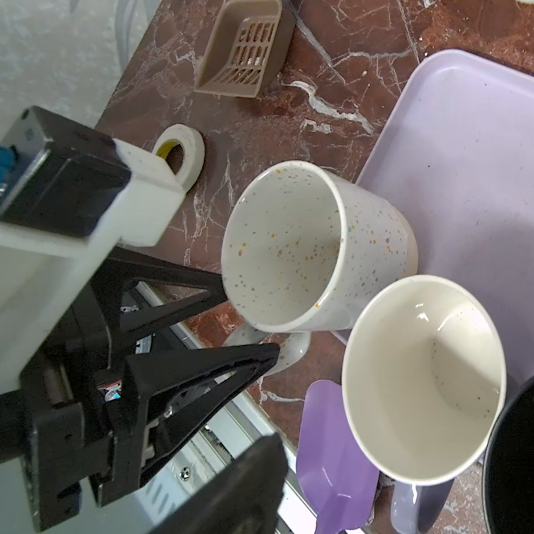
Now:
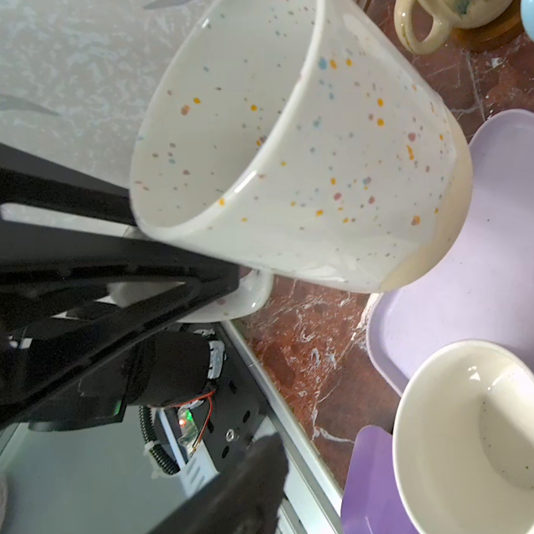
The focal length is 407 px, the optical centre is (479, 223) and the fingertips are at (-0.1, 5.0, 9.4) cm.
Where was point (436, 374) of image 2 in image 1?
[383, 314]
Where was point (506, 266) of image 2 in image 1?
[450, 209]
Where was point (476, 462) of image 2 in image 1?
[429, 398]
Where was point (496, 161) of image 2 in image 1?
[433, 106]
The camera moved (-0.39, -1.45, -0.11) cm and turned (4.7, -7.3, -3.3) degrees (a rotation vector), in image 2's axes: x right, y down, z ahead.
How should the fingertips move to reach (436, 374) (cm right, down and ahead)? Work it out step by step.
Same point in image 1: (383, 314)
Lens distortion: small, but non-square pixels can throw off triangulation
Estimated depth ≈ 21.7 cm
Right of the camera ≈ -2.3 cm
Down from the camera ≈ 7.5 cm
From the fingertips = (right, down, depth) − fingertips = (-2.3, 7.5, 21.7) − (-0.1, 5.0, 9.4) = (-2.2, 2.5, 12.3) cm
If I closed now, would that point be between the fingertips? no
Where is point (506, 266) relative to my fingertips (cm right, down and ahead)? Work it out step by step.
Same point in image 1: (450, 209)
Lens distortion: small, but non-square pixels can throw off triangulation
Estimated depth ≈ 30.1 cm
Right of the camera ≈ 2.0 cm
Down from the camera ≈ 3.0 cm
From the fingertips = (right, down, depth) − fingertips = (2.0, 3.0, 30.1) − (-0.1, 5.0, 9.4) = (2.1, -2.0, 20.7) cm
If I closed now, would that point be between the fingertips? no
